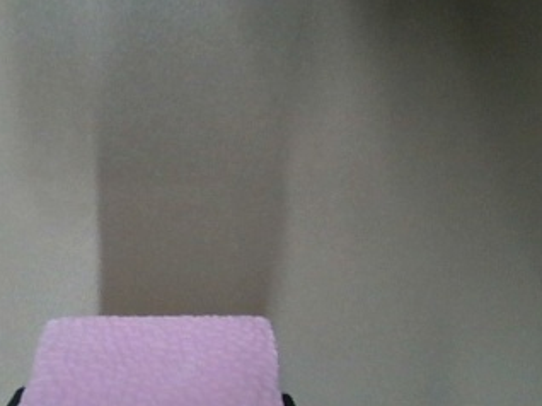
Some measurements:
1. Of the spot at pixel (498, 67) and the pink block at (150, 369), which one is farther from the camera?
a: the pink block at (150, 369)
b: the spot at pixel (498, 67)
b
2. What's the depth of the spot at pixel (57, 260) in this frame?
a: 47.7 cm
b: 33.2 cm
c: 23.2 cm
c
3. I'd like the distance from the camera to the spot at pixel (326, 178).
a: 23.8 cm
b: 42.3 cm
a
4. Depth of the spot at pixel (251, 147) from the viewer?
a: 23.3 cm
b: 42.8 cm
a
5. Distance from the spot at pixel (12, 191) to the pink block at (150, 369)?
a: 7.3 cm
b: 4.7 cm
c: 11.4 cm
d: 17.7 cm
c
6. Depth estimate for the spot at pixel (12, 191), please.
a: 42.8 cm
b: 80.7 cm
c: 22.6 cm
c
